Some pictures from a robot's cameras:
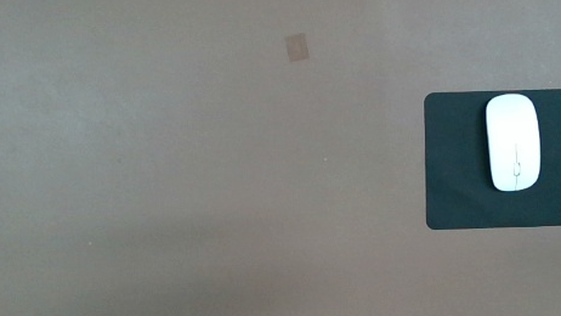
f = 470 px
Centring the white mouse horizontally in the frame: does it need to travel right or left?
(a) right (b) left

b

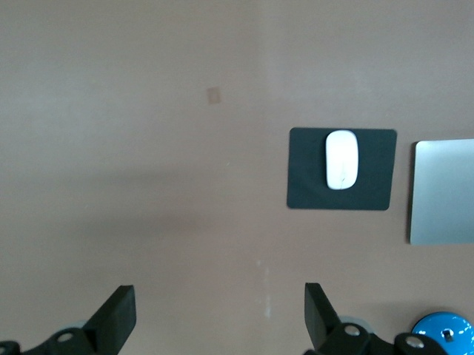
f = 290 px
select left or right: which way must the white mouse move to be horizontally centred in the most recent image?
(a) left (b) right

a

